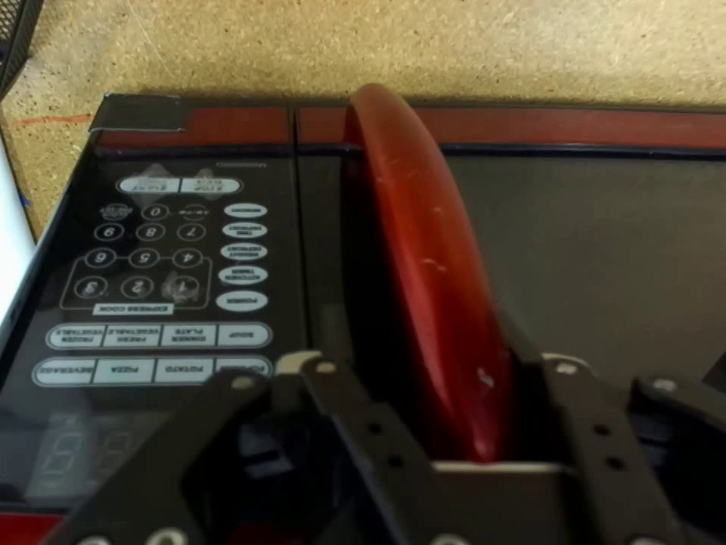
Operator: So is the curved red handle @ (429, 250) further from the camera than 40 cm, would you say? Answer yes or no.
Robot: no
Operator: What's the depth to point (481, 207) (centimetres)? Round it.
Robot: 24 cm
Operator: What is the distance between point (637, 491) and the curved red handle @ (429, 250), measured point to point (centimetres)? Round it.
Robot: 8 cm
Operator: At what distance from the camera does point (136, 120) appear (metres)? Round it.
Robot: 0.26 m
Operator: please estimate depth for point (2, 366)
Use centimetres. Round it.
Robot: 16 cm
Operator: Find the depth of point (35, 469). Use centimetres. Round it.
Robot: 14 cm
